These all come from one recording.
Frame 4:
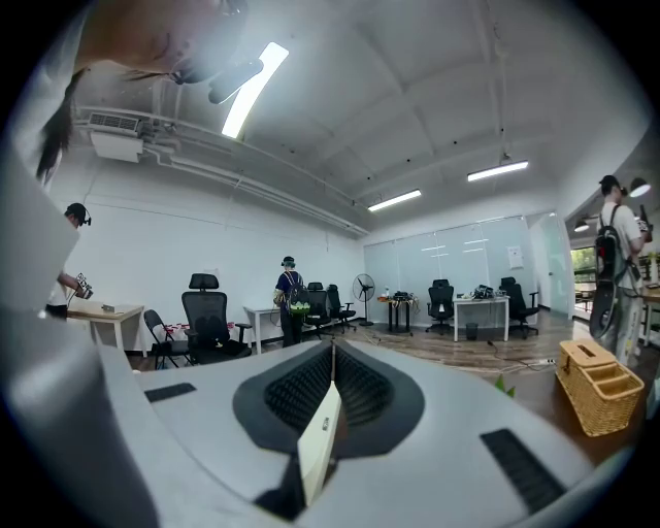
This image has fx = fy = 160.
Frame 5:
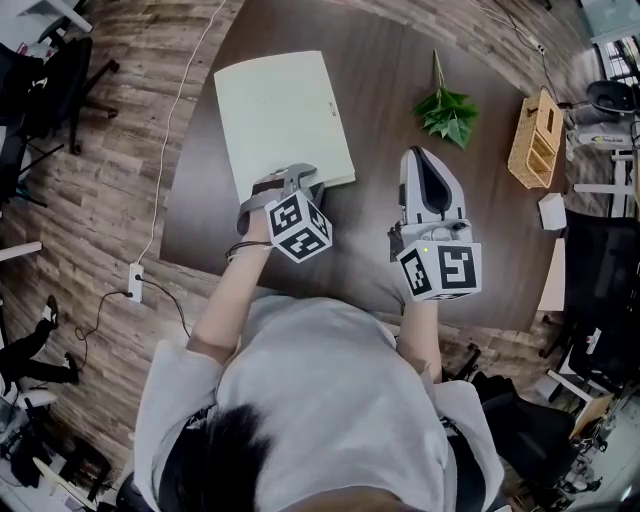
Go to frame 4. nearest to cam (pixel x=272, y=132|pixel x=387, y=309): pixel x=272, y=132
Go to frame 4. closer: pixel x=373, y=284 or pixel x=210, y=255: pixel x=210, y=255
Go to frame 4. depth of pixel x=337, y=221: 385 centimeters
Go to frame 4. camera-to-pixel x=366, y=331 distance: 349 centimeters
